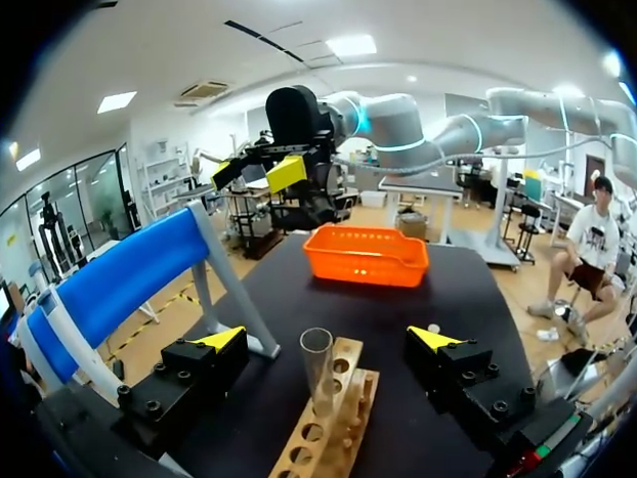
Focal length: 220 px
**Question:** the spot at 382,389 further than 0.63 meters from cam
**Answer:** No.

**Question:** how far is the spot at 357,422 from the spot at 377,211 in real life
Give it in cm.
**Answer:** 351.8 centimeters.

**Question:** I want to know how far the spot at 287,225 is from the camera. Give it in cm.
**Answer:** 191.0 centimeters.

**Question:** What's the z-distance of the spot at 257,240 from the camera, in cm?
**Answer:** 253.7 centimeters.

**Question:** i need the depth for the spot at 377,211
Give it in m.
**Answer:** 3.493 meters.

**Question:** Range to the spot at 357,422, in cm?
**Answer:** 16.4 centimeters.

